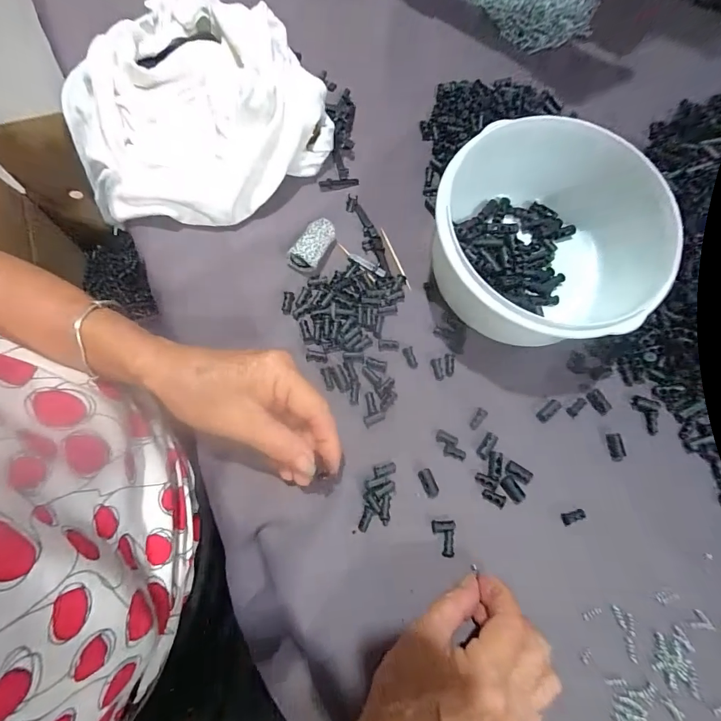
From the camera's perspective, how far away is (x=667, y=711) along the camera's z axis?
250 mm

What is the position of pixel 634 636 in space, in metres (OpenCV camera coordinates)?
(0.190, 0.192, 0.263)

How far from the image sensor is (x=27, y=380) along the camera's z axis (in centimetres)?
23.0

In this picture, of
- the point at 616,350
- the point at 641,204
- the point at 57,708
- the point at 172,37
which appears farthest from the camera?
the point at 172,37

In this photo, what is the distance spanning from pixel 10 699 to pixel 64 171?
0.770m

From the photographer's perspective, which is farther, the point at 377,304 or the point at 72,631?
the point at 377,304

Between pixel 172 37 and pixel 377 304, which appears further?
pixel 172 37

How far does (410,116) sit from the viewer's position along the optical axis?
36.0 centimetres

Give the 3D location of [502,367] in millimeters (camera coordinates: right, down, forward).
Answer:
(114, 6, 304)

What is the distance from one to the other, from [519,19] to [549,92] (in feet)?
0.299

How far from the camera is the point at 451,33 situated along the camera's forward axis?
381 millimetres

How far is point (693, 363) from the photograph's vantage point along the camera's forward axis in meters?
0.293

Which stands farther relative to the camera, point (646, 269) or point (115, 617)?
point (646, 269)

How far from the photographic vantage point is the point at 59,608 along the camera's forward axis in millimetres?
192

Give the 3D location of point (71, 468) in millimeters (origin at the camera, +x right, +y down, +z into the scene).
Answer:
(-175, 65, 230)

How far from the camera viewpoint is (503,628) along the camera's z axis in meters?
0.220

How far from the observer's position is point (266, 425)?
23.7cm

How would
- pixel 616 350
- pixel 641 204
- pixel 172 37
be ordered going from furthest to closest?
pixel 172 37, pixel 616 350, pixel 641 204

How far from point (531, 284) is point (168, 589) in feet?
1.200

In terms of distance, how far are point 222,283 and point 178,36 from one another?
232 mm

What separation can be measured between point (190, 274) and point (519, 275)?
10.60 inches

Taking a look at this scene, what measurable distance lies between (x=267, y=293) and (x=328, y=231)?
0.072 metres

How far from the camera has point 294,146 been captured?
1.044ft
